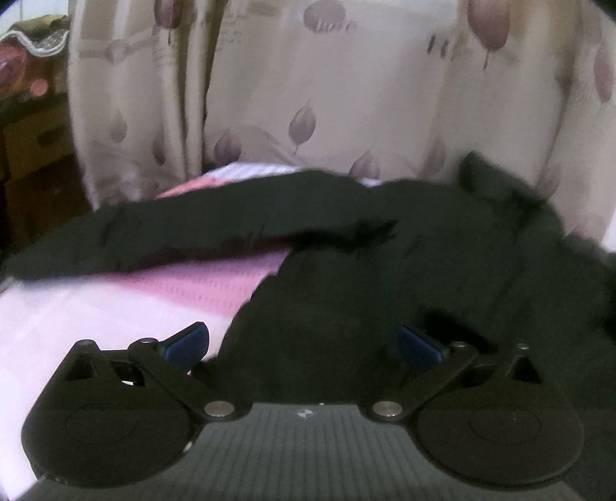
i need the depth for the pink bedspread at <153, 292>

Looks like 21.8 cm.

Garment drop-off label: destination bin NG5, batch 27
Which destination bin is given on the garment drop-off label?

NG5

The spot at <290, 196> is how far from the pink bedspread at <153, 292>?

About 16.6 cm.

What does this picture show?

A dark garment lies spread out on a pink and white bed in front of pale curtains with a leaf pattern, with a black gripper in the foreground.

The cream curtain at <346, 96> or the spot at <414, 210>, which one's closer?

Should be the spot at <414, 210>.

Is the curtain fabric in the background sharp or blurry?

Blurry

Roughly how much farther back than the spot at <290, 196> is the spot at <402, 128>?

by 18.1 cm

